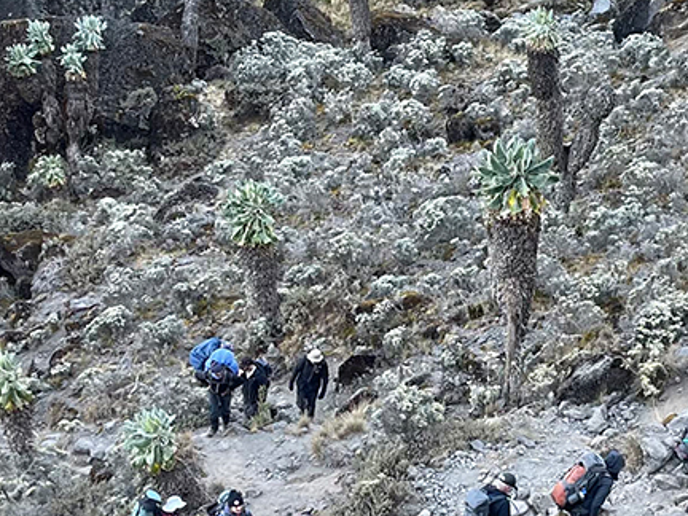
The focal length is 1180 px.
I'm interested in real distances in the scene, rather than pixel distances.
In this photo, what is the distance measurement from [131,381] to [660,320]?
10392 millimetres

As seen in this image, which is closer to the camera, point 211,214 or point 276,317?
point 276,317

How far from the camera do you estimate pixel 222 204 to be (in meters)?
25.6

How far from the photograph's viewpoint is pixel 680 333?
18298 millimetres

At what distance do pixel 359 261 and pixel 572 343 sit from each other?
639 cm

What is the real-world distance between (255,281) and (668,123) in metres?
10.1

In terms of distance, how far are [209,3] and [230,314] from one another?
1627 cm

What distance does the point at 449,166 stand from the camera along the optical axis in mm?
28495

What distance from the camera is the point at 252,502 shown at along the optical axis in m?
18.5

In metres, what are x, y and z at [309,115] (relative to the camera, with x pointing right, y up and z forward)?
(-0.97, 3.99, 33.44)

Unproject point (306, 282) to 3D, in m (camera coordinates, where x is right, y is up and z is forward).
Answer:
(-0.80, -0.53, 24.94)

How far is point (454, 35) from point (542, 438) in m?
22.0

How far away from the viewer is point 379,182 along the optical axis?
28599 mm

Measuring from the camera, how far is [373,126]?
3211 centimetres

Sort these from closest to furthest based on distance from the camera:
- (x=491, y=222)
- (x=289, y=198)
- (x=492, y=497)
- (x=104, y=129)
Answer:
(x=492, y=497) < (x=491, y=222) < (x=289, y=198) < (x=104, y=129)

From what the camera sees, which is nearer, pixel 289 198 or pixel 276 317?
pixel 276 317

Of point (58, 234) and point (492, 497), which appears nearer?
point (492, 497)

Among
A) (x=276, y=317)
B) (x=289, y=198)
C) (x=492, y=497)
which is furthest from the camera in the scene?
(x=289, y=198)

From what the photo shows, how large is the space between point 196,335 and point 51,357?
332 centimetres

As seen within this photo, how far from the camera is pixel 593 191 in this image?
2551 cm

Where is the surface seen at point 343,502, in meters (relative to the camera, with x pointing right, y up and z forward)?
(-0.01, -3.58, 17.12)

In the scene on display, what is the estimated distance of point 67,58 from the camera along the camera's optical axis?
33361 mm

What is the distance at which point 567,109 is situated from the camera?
2985cm
